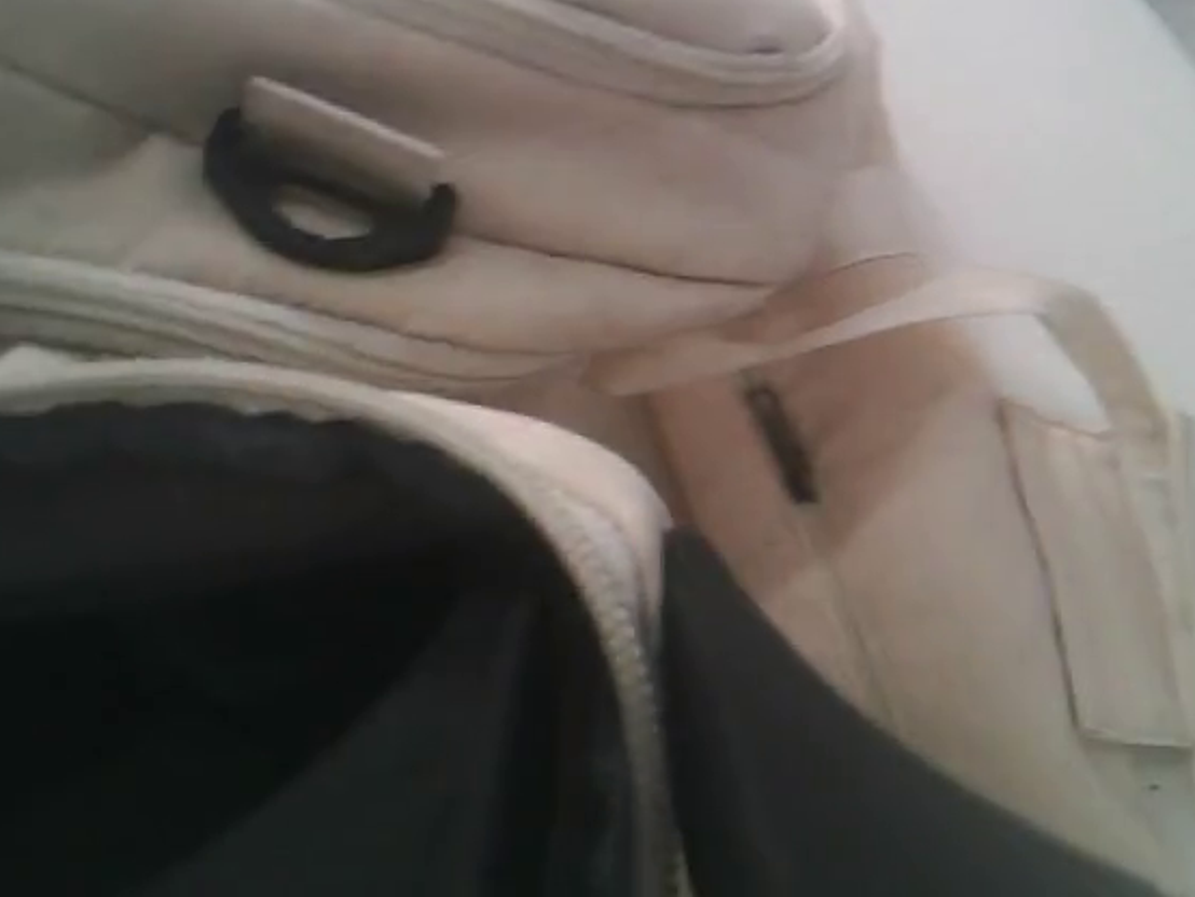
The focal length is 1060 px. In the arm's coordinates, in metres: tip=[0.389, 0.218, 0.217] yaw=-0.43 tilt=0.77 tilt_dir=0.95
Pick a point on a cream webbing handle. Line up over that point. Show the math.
Cream webbing handle: pixel (1070, 313)
Where the gripper would land: (447, 720)
Offset right in the picture: about 0.179 m
Offset up in the picture: about 0.120 m
Picture right, in the arm's axes = (cos(yaw), sin(yaw)) = (cos(-0.43), sin(-0.43)) = (0.909, -0.417)
Picture up, in the arm's axes = (-sin(yaw), cos(yaw)) = (0.417, 0.909)
Move = offset right * picture right + offset up * picture up = 0.179 * (0.909, -0.417) + 0.120 * (0.417, 0.909) = (0.213, 0.034) m
Target = tip + move = (0.389, 0.218) + (0.213, 0.034) = (0.602, 0.252) m
Distance to move = sqrt(0.213^2 + 0.034^2) = 0.216 m
Lined up to begin with (within 0.02 m)? 0.216 >= 0.02, so no
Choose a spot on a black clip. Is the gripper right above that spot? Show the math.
Black clip: pixel (246, 175)
Where the gripper would land: (447, 720)
Offset right in the picture: about -0.055 m
Offset up in the picture: about 0.094 m
Picture right, in the arm's axes = (cos(yaw), sin(yaw)) = (cos(-0.43), sin(-0.43)) = (0.909, -0.417)
Picture up, in the arm's axes = (-sin(yaw), cos(yaw)) = (0.417, 0.909)
Move = offset right * picture right + offset up * picture up = -0.055 * (0.909, -0.417) + 0.094 * (0.417, 0.909) = (-0.011, 0.108) m
Target = tip + move = (0.389, 0.218) + (-0.011, 0.108) = (0.378, 0.326) m
Distance to move = sqrt((-0.011)^2 + 0.108^2) = 0.109 m
Lined up (within 0.02 m)? 0.109 >= 0.02, so no
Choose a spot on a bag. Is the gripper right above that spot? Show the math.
Bag: pixel (471, 227)
Where the gripper would land: (447, 720)
Offset right in the picture: about -0.009 m, ignoring height (the point only appears right of the landing spot because of the viewpoint)
Offset up in the picture: about 0.095 m
Picture right, in the arm's axes = (cos(yaw), sin(yaw)) = (cos(-0.43), sin(-0.43)) = (0.909, -0.417)
Picture up, in the arm's axes = (-sin(yaw), cos(yaw)) = (0.417, 0.909)
Move = offset right * picture right + offset up * picture up = -0.009 * (0.909, -0.417) + 0.095 * (0.417, 0.909) = (0.031, 0.090) m
Target = tip + move = (0.389, 0.218) + (0.031, 0.090) = (0.420, 0.308) m
Distance to move = sqrt(0.031^2 + 0.090^2) = 0.095 m
Lined up (within 0.02 m)? 0.095 >= 0.02, so no
